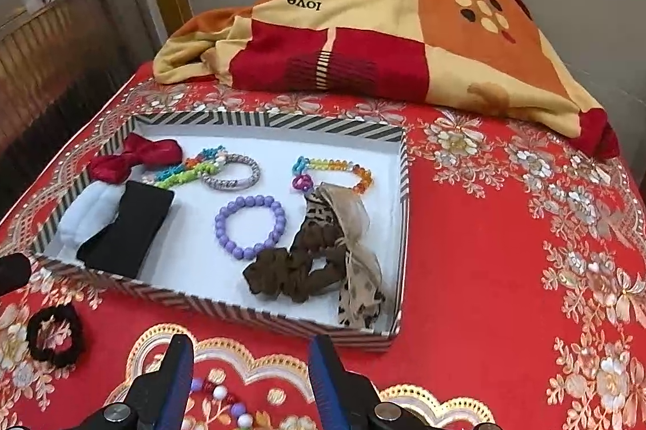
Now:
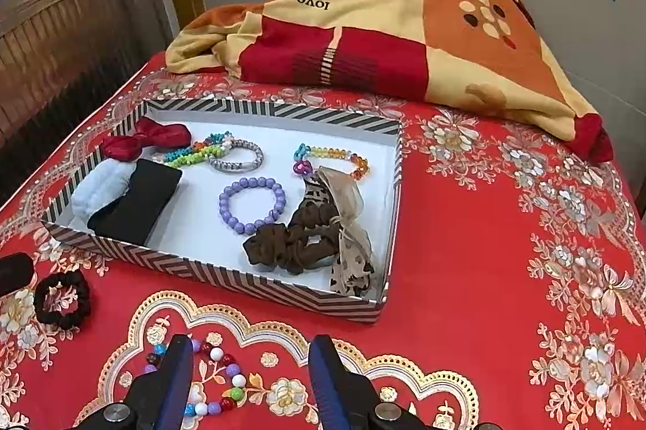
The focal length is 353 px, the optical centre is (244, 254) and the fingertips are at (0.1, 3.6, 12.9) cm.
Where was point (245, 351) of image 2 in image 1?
[250, 388]
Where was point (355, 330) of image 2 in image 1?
[366, 360]
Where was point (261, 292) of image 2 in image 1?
[264, 324]
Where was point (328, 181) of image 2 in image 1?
[331, 198]
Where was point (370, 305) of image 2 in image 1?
[382, 337]
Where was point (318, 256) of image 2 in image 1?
[324, 282]
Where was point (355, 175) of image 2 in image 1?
[359, 188]
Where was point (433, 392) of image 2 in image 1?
[449, 421]
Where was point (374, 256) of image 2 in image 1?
[384, 281]
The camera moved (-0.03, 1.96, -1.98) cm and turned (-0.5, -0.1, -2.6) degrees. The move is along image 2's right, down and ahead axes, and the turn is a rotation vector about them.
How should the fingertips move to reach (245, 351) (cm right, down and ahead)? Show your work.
Match in image 1: (250, 388)
Lens distortion: too large to triangulate
Depth by eye ≈ 25.2 cm
Right of the camera = (x − centre x) × depth / focal length = (245 − 244) × 25.2 / 353 = 0.1 cm
Down from the camera = (y − centre y) × depth / focal length = (351 − 254) × 25.2 / 353 = 6.9 cm
Offset = (right, down, depth) − fingertips = (0.1, 6.9, 25.2) − (0.1, 3.6, 12.9) = (0.0, 3.3, 12.3) cm
If I closed now, would that point be between the fingertips? no
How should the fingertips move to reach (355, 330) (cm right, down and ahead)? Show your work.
Match in image 1: (366, 360)
Lens distortion: too large to triangulate
Depth by eye ≈ 24.9 cm
Right of the camera ≈ 8.2 cm
Down from the camera ≈ 5.6 cm
Offset = (right, down, depth) − fingertips = (8.2, 5.6, 24.9) − (0.1, 3.6, 12.9) = (8.1, 2.0, 12.0) cm
If I closed now, would that point be between the fingertips? no
